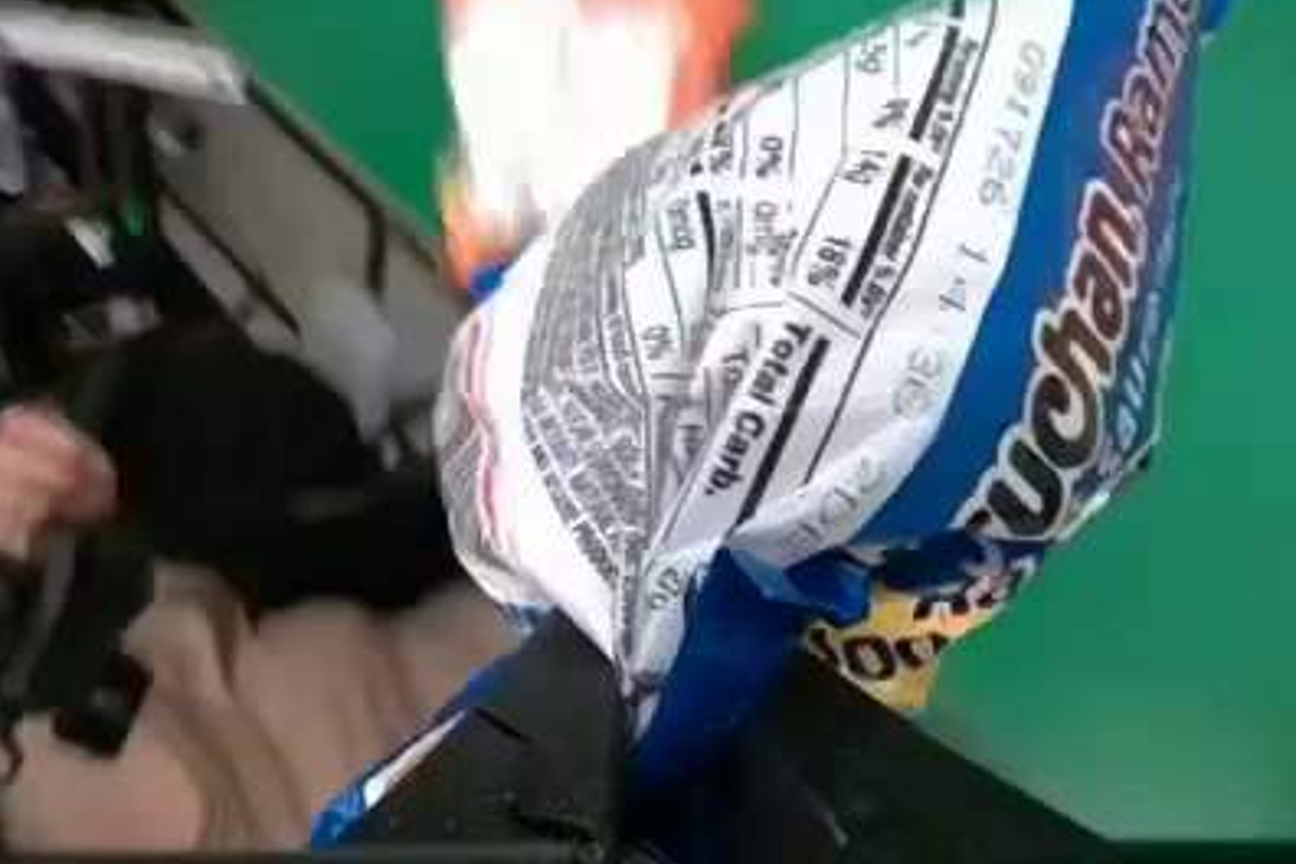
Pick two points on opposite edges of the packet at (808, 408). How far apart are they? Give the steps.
Physical size ≈ 7.1 cm
Endpoints: (490, 591), (1183, 194)
Size in pixels = √((1183 − 490)² + (591 − 194)²) = 799 px
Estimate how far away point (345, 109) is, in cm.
54.8
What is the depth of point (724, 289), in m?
0.09
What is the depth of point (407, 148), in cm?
52.2
